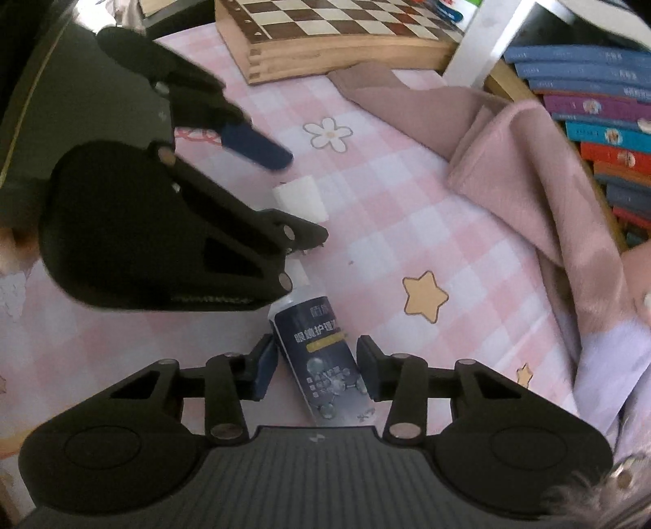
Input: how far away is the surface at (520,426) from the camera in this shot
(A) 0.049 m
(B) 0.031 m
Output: A
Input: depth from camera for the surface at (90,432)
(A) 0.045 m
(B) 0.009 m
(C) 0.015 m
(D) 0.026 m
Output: A
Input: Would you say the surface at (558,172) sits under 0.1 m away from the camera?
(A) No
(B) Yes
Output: A
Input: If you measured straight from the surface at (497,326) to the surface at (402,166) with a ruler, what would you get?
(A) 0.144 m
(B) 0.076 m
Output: A
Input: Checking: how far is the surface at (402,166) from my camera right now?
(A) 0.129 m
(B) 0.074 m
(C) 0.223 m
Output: C
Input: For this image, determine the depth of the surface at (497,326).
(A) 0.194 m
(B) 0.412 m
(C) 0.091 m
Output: A
